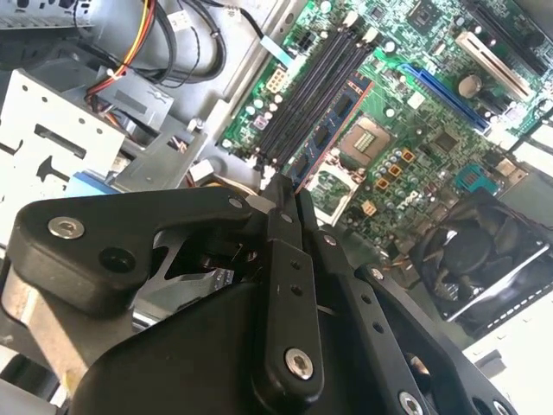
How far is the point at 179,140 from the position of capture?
0.30 metres

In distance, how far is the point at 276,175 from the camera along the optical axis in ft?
0.51

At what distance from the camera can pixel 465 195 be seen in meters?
0.35

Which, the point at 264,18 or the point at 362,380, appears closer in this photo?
the point at 362,380

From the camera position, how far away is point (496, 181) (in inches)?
12.94

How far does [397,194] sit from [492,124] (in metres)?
0.11

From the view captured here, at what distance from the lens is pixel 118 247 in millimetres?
72

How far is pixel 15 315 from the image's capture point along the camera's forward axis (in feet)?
0.23

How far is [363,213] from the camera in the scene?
0.38 m

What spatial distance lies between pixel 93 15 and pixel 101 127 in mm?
167

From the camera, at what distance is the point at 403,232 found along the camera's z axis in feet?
1.27

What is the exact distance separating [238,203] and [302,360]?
0.193 feet

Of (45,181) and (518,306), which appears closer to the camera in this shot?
(45,181)

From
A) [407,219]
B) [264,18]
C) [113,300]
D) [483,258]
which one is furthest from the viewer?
[407,219]

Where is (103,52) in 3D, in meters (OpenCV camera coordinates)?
(-0.135, -0.121, 0.265)

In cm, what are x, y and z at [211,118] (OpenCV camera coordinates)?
(-6.3, -8.7, 33.3)

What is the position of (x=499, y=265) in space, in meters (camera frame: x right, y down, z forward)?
(0.165, 0.043, 0.249)

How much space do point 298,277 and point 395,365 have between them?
29mm

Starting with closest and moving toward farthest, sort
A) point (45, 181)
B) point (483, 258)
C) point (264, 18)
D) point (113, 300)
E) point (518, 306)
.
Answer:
point (113, 300)
point (45, 181)
point (518, 306)
point (483, 258)
point (264, 18)

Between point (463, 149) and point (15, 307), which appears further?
point (463, 149)

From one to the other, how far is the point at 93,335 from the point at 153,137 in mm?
258

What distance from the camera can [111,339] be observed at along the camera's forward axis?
6.4cm

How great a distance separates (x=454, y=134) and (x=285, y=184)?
25.9cm
